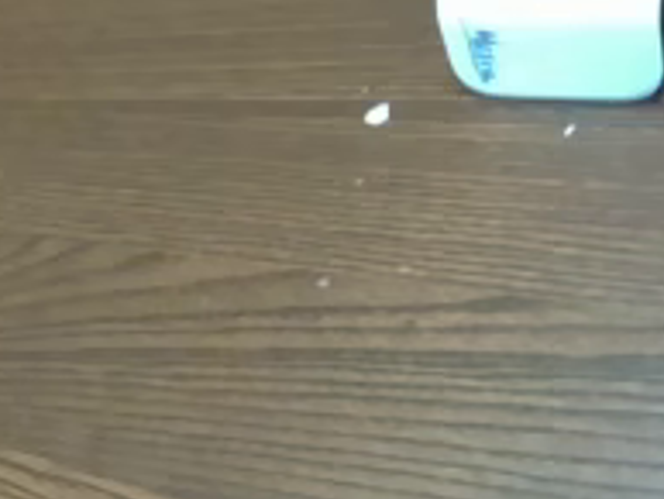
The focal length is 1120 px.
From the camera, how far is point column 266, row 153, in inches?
about 22.7 inches
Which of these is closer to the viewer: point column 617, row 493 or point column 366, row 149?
point column 617, row 493
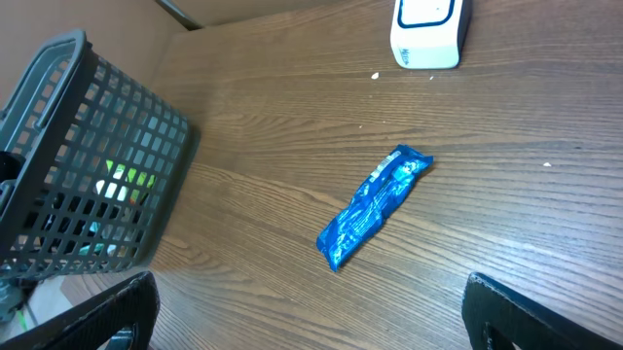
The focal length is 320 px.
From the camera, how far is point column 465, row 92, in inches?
about 16.5 inches
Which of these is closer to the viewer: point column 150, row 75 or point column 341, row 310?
point column 341, row 310
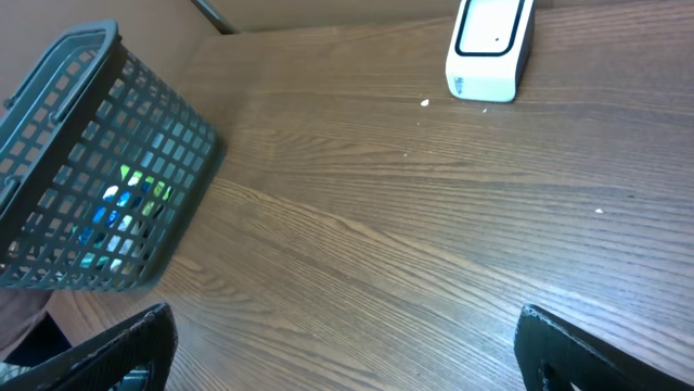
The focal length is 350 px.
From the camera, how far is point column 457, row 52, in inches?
about 18.0 inches
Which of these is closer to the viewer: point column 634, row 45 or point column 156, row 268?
point column 634, row 45
